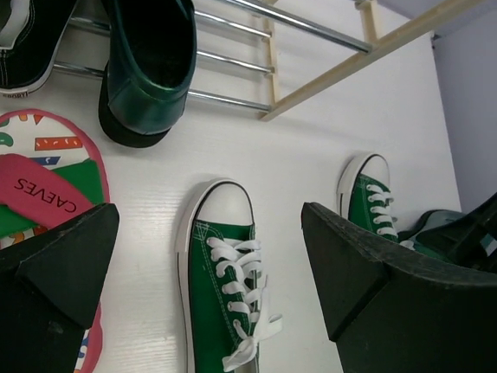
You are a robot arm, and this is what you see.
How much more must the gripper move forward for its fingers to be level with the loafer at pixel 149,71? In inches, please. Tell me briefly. Roughly 6 inches.
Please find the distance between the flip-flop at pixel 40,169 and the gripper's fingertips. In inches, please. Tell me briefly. Close to 7 inches.
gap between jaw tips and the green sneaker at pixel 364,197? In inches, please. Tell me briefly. My estimate: 16 inches.
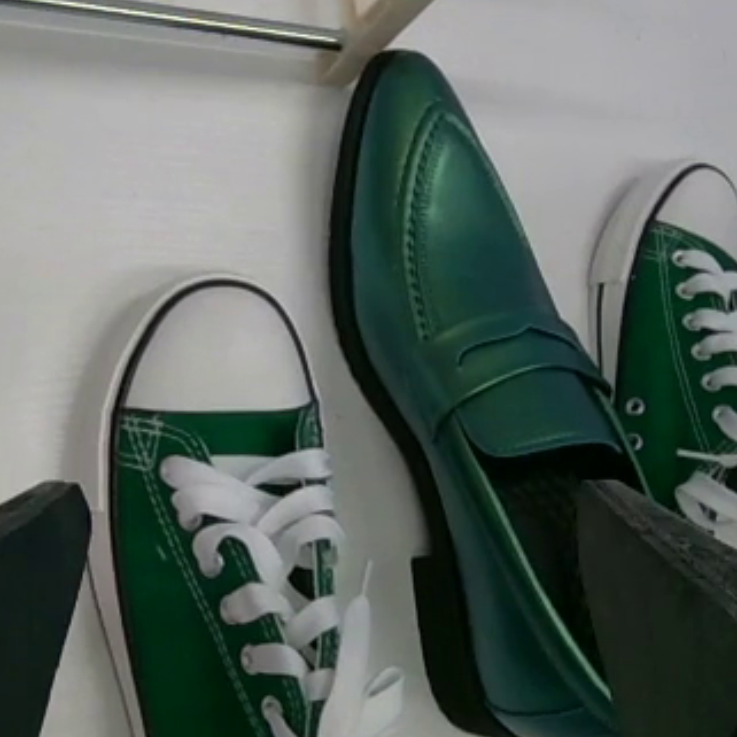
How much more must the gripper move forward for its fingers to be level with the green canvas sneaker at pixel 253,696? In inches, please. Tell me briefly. Roughly 1 inch.
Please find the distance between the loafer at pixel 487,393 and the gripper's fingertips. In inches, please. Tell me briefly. Close to 8 inches.
